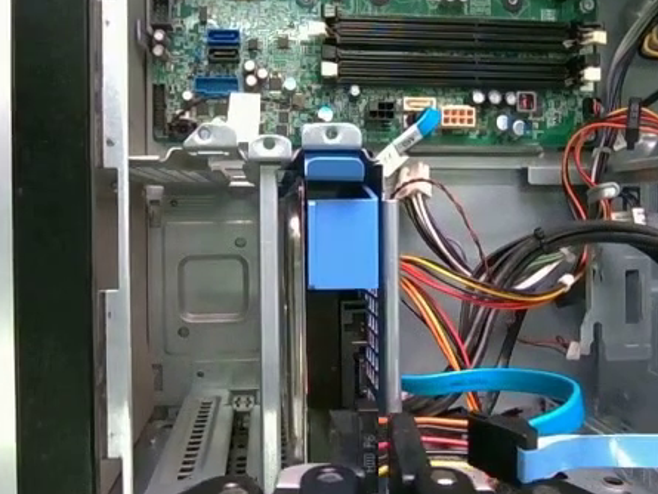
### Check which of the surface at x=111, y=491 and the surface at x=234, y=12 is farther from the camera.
The surface at x=234, y=12

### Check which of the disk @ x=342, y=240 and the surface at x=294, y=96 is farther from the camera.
The surface at x=294, y=96

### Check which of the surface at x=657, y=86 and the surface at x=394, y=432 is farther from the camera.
The surface at x=657, y=86

